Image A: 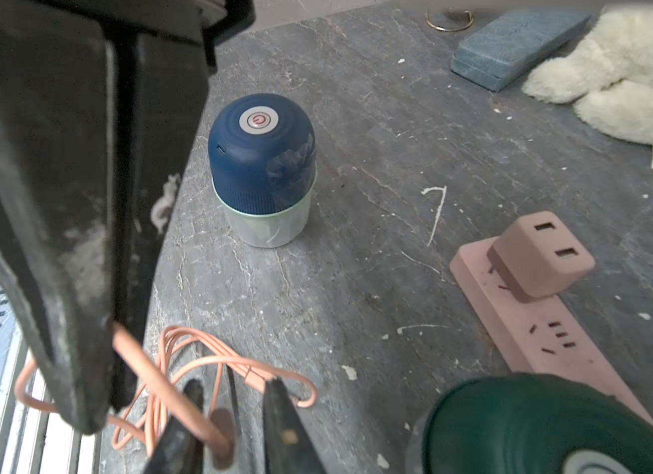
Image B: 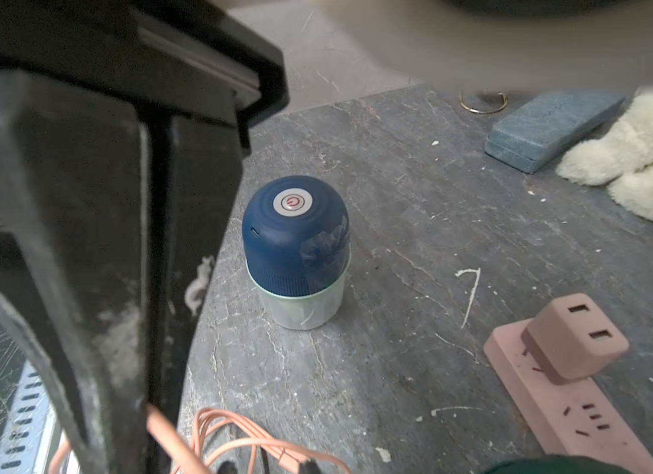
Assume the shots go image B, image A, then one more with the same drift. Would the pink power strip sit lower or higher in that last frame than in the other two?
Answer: higher
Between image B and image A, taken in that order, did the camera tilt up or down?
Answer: down
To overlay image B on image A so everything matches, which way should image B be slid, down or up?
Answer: up
